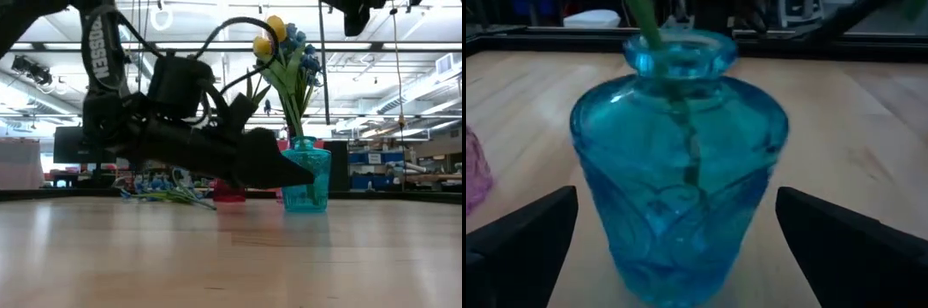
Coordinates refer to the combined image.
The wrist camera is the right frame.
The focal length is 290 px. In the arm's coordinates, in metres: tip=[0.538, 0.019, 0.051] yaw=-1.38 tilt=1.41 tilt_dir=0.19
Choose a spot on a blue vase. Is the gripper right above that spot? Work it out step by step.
Blue vase: at (676, 168)
Spot straight below the gripper: (679, 273)
Gap right in the image ≈ -0.004 m
Gap up in the image ≈ -0.026 m (as if seen from straight overhead; perspective puts the point's pixel above the landing spot)
Image right, in the arm's axes = (cos(yaw), sin(yaw)) = (cos(-1.38), sin(-1.38)) = (0.190, -0.982)
Image up, in the arm's axes = (-sin(yaw), cos(yaw)) = (0.982, 0.190)
Move = gap right × image right + gap up × image up = -0.004 × (0.190, -0.982) + (-0.026) × (0.982, 0.190) = (-0.026, -0.001) m
Target = tip + move = (0.538, 0.019) + (-0.026, -0.001) = (0.512, 0.018) m
Distance to move = √((-0.026)² + (-0.001)²) = 0.026 m
Lined up (within 0.02 m)? 0.026 ≥ 0.02, so no
